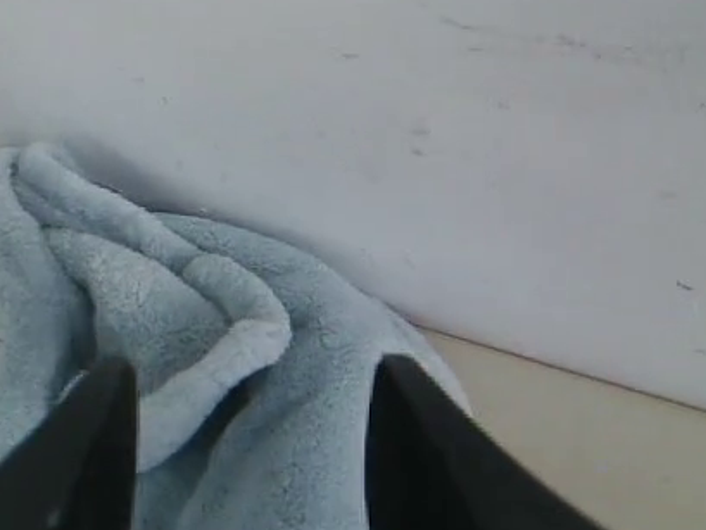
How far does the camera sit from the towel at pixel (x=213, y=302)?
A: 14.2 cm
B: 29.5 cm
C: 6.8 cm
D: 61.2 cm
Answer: B
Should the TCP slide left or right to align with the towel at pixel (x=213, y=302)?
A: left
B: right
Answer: A
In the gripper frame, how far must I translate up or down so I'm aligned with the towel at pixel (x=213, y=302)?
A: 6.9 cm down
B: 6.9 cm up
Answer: A
